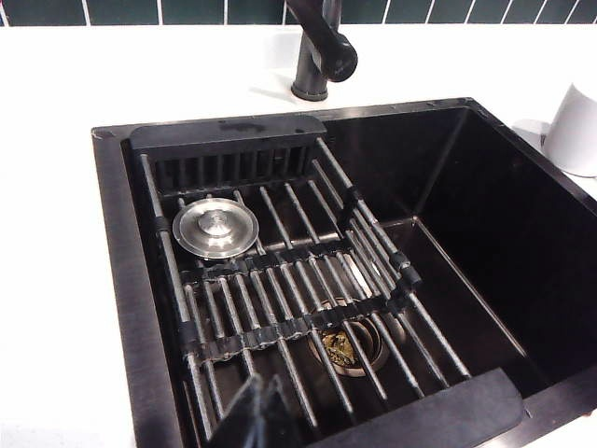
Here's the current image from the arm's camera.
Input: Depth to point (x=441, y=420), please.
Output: approximately 26.5 centimeters
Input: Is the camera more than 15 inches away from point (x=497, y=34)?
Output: yes
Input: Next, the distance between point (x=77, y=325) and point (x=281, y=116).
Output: approximately 31.6 centimeters
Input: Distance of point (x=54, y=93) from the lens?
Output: approximately 46.5 centimeters
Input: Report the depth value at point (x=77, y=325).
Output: approximately 28.0 centimeters
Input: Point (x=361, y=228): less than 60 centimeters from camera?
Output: yes
